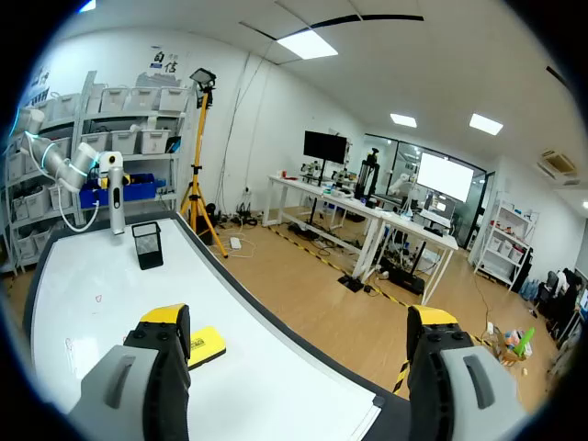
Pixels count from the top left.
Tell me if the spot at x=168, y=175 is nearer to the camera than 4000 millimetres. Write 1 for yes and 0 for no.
1
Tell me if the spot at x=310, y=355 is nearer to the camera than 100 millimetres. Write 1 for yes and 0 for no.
0
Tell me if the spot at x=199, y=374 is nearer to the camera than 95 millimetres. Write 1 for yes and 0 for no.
0
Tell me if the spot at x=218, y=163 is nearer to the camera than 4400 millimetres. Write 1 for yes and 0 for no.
1
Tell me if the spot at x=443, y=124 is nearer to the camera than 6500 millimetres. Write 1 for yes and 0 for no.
1
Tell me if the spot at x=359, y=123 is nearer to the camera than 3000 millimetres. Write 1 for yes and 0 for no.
0
